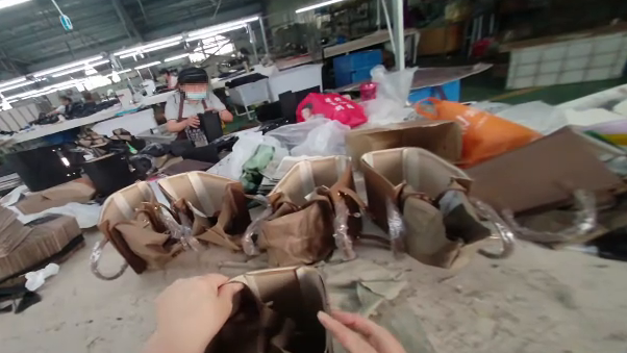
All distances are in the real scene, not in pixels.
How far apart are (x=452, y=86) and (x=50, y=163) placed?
8.141 ft

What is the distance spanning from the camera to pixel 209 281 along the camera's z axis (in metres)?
0.328

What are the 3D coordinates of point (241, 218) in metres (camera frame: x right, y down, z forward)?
(-0.167, 0.131, 0.766)

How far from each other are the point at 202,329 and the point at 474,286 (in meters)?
0.517

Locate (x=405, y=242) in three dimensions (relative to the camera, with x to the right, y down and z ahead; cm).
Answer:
(14.4, 14.7, 59.4)

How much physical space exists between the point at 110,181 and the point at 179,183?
56.3cm

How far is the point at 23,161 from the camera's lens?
102.5 cm

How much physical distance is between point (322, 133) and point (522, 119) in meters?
0.597

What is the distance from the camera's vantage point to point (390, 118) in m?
1.551

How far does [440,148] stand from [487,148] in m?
0.153

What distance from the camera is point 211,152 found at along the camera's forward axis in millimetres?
1382

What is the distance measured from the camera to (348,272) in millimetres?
626

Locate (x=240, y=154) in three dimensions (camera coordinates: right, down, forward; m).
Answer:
(-0.199, -0.087, 0.909)

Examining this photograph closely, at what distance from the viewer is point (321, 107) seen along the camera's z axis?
1.469 meters

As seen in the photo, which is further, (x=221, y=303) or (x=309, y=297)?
(x=309, y=297)

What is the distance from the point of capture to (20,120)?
16.706ft

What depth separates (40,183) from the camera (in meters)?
1.095

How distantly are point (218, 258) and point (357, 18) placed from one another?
9736mm

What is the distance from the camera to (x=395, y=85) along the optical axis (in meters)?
1.747
